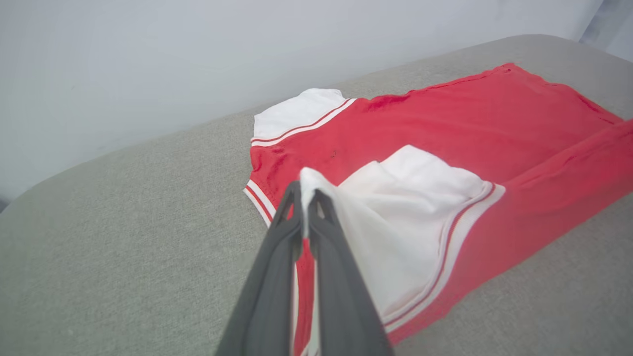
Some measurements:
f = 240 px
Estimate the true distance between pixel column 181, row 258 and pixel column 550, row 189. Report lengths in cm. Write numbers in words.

thirty-six centimetres

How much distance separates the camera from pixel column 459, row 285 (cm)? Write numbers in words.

nineteen centimetres

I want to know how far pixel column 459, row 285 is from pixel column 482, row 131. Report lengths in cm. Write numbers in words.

twenty centimetres

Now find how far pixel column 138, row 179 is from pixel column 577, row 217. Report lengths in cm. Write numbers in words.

forty-nine centimetres

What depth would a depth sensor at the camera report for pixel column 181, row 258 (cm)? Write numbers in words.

twenty-two centimetres

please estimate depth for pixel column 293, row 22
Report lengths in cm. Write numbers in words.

fifty centimetres

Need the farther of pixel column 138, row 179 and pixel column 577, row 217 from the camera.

pixel column 138, row 179

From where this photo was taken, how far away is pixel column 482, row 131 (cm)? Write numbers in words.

twenty-nine centimetres

